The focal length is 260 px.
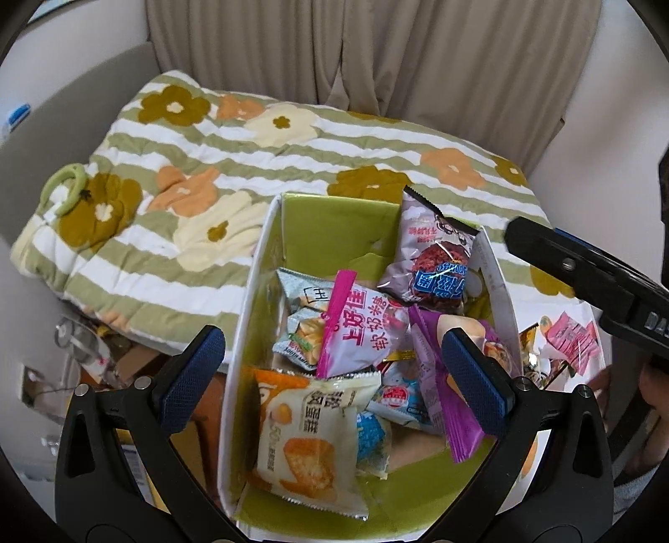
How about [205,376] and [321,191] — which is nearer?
[205,376]

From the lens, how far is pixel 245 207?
657 millimetres

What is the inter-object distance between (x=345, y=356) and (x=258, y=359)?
0.252 feet

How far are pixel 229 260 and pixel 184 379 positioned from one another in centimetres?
51.8

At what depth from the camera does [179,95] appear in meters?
0.759

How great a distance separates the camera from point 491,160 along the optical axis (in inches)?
40.35

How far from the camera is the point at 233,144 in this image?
0.802 metres

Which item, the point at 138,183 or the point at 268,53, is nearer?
the point at 138,183

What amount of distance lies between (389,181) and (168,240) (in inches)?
26.93

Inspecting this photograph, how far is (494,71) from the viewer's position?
0.796 metres

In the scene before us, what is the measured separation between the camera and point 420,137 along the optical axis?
3.224ft

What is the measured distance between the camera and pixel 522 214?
2.741 ft

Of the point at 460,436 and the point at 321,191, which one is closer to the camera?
the point at 460,436

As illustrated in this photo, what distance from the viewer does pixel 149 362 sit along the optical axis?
2.168ft

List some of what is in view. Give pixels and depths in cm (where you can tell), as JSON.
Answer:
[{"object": "green ring", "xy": [67, 188]}, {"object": "striped flower quilt", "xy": [251, 142], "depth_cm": 82.7}, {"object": "purple packet", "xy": [448, 401], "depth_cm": 14.9}, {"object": "pink packet", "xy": [573, 343]}, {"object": "grey-purple packet", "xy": [431, 255], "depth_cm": 24.1}]

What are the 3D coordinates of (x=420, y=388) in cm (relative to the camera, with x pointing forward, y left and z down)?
(20.8, -8.1, 12.1)

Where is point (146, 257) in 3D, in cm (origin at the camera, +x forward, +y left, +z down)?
(51.1, 45.9, -0.2)
